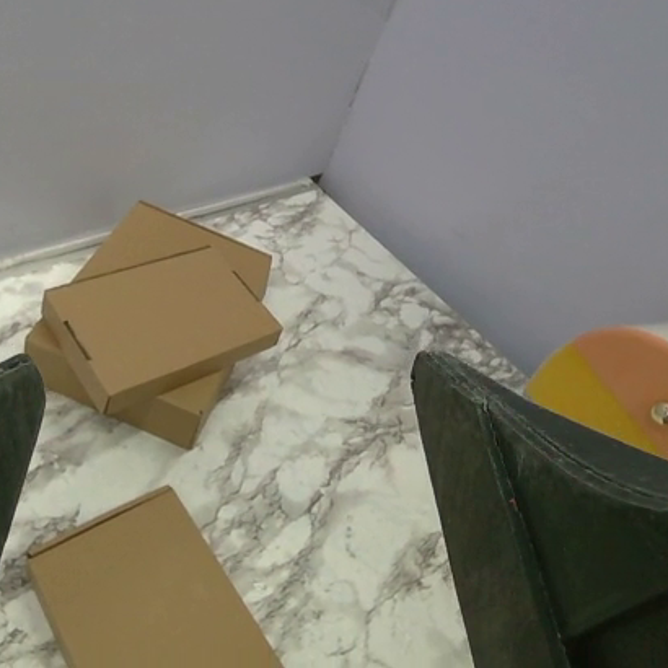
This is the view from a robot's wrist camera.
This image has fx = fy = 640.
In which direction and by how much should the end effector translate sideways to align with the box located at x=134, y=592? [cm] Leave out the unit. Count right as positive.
-8.9
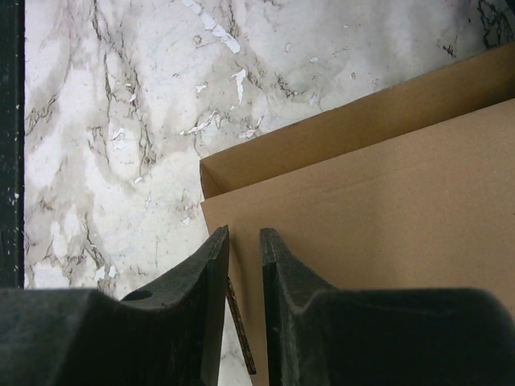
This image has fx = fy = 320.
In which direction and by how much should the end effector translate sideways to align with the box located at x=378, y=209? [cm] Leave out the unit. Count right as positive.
5.8
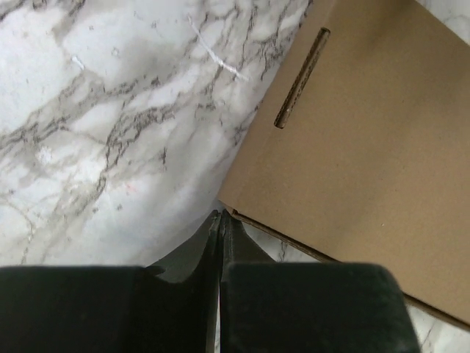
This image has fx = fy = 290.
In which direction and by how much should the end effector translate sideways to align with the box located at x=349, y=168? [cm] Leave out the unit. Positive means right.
6.0
